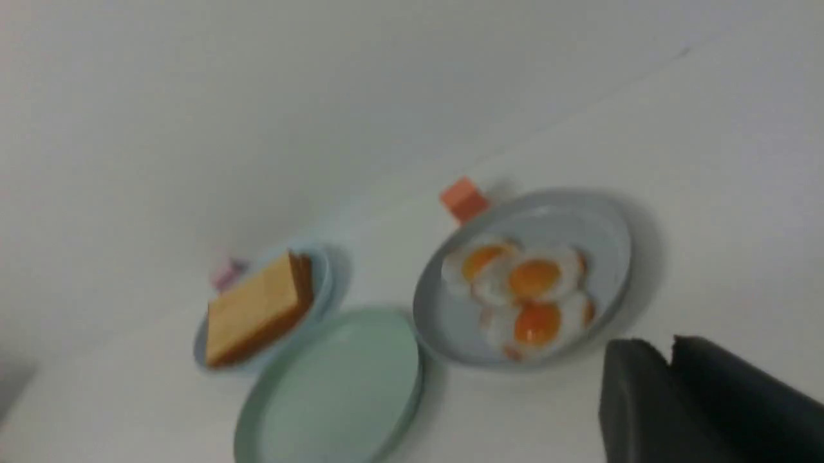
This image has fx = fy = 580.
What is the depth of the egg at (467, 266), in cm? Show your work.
True size ≈ 6.5 cm
Edge pixels: (446, 286), (500, 237)
Size in pixels = √((500 − 446)² + (286 − 237)²) = 73 px
Depth = focal length × true size / size in pixels = 580 × 6.5 / 73 = 51.6 cm
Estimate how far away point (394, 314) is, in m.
0.51
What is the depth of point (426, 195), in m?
0.65
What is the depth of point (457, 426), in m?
0.42
